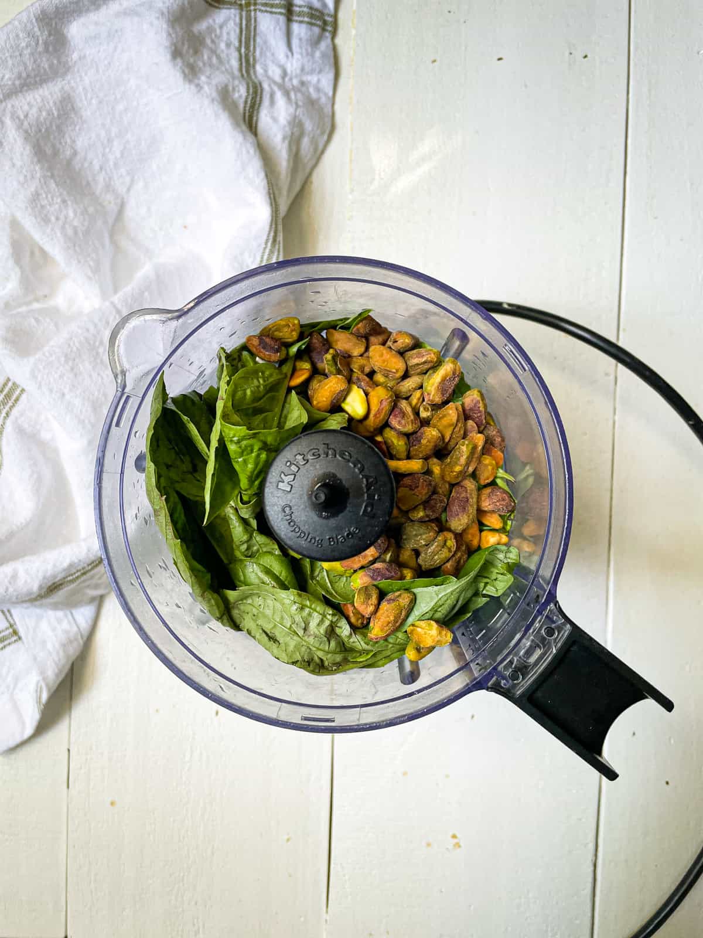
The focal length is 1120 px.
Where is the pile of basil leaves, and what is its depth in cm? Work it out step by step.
Position in the image: (249, 560)
Opposite edges: (154, 391), (398, 656)
Apparent size = √((398 − 154)² + (656 − 391)²) = 360 px
Real size ≈ 11.1 cm
Distance = focal length × real size ÷ apparent size = 1120 × 11.1 ÷ 360 = 34.5 cm
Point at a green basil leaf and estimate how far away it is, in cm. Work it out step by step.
Position in the image: (176, 509)
Opposite edges: (159, 376), (223, 624)
Apparent size = √((223 − 159)² + (624 − 376)²) = 256 px
Real size ≈ 7.8 cm
Distance = focal length × real size ÷ apparent size = 1120 × 7.8 ÷ 256 = 34.1 cm
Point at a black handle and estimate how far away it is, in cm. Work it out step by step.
Position in the image: (579, 693)
Opposite edges: (512, 669), (669, 712)
Apparent size = √((669 − 512)² + (712 − 669)²) = 163 px
Real size ≈ 4.9 cm
Distance = focal length × real size ÷ apparent size = 1120 × 4.9 ÷ 163 = 33.7 cm
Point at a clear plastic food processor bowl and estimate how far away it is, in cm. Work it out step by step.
Position in the image: (241, 659)
Opposite edges: (132, 313), (529, 681)
Apparent size = √((529 − 132)² + (681 − 313)²) = 541 px
Real size ≈ 18.0 cm
Distance = focal length × real size ÷ apparent size = 1120 × 18.0 ÷ 541 = 37.3 cm
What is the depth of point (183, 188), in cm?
42.8
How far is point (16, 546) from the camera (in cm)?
42.7
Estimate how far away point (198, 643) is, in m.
0.37
